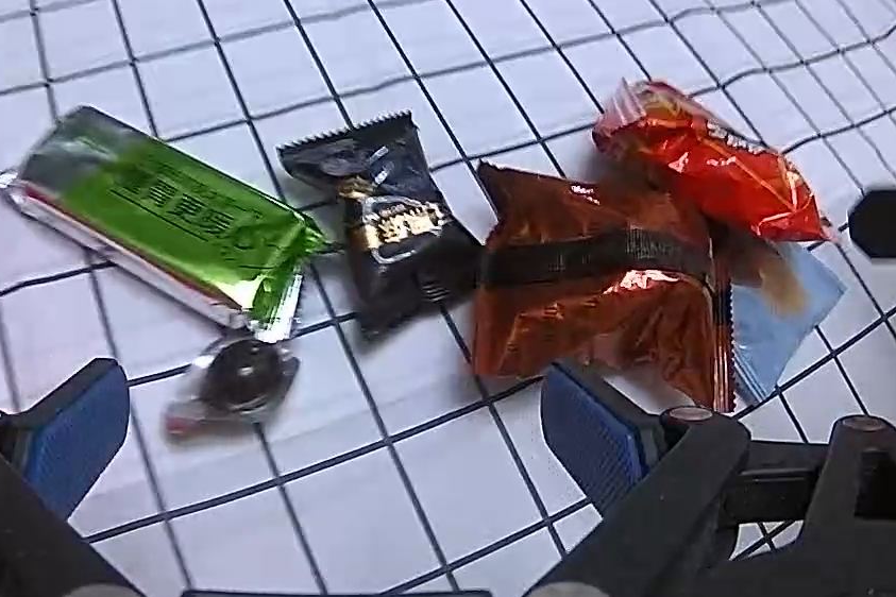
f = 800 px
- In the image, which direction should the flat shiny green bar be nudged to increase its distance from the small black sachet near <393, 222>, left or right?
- left
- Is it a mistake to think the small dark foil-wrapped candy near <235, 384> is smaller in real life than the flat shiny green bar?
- no
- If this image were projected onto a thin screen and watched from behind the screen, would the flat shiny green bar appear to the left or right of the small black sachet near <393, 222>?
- right
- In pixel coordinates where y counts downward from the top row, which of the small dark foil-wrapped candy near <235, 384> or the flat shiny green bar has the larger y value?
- the small dark foil-wrapped candy
